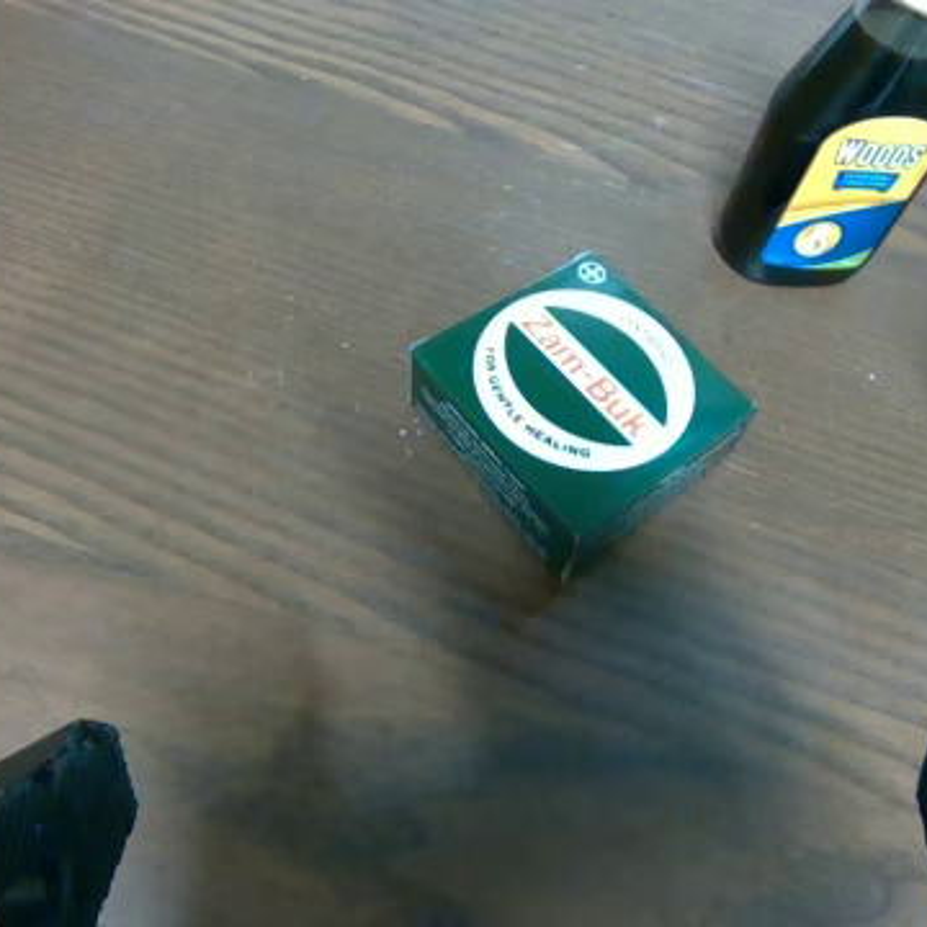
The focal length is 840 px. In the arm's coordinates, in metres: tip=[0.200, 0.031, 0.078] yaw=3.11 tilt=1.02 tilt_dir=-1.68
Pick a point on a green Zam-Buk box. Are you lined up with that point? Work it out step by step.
Green Zam-Buk box: at (588, 413)
Going straight down, the gripper lands at: (438, 863)
Error right in the picture ≈ 0.030 m
Error up in the picture ≈ 0.098 m
Picture right, in the arm's axes = (cos(yaw), sin(yaw)) = (cos(3.11), sin(3.11)) = (-1.000, 0.032)
Picture up, in the arm's axes = (-sin(yaw), cos(yaw)) = (-0.032, -1.000)
Move = error right * picture right + error up * picture up = 0.030 * (-1.000, 0.032) + 0.098 * (-0.032, -1.000) = (-0.033, -0.097) m
Target = tip + move = (0.200, 0.031) + (-0.033, -0.097) = (0.167, -0.066) m
Length of the move = sqrt((-0.033)^2 + (-0.097)^2) = 0.102 m
Lined up (within 0.02 m)? 0.102 >= 0.02, so no
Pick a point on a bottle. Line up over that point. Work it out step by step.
Bottle: at (851, 142)
Going straight down, the gripper lands at: (438, 863)
Error right in the picture ≈ 0.099 m
Error up in the picture ≈ 0.172 m
Picture right, in the arm's axes = (cos(yaw), sin(yaw)) = (cos(3.11), sin(3.11)) = (-1.000, 0.032)
Picture up, in the arm's axes = (-sin(yaw), cos(yaw)) = (-0.032, -1.000)
Move = error right * picture right + error up * picture up = 0.099 * (-1.000, 0.032) + 0.172 * (-0.032, -1.000) = (-0.105, -0.169) m
Target = tip + move = (0.200, 0.031) + (-0.105, -0.169) = (0.095, -0.138) m
Length of the move = sqrt((-0.105)^2 + (-0.169)^2) = 0.199 m
Lined up to begin with (within 0.02 m)? 0.199 >= 0.02, so no
